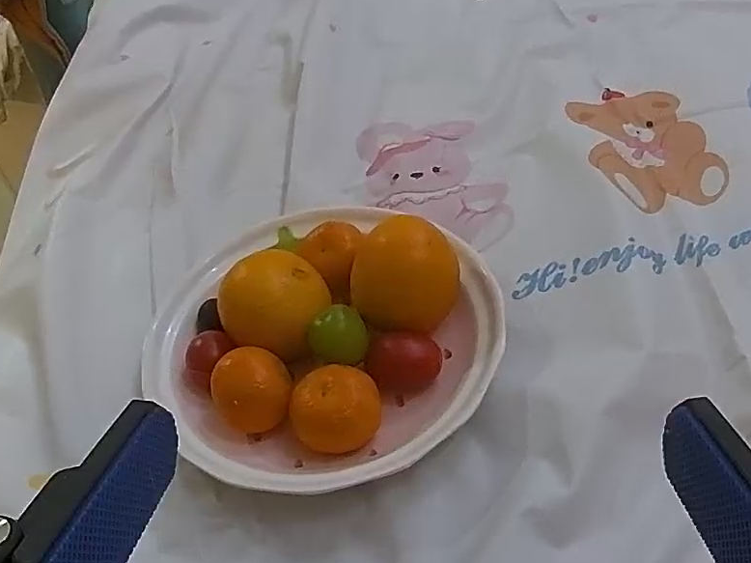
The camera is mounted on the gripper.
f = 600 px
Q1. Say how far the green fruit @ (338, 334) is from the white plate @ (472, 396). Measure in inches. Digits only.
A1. 2.8

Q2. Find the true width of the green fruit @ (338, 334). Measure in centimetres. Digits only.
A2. 3.1

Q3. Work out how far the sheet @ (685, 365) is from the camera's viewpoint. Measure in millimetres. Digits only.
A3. 273

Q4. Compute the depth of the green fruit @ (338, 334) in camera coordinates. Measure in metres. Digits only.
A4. 0.287

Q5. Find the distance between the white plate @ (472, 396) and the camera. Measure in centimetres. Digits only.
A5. 26.7

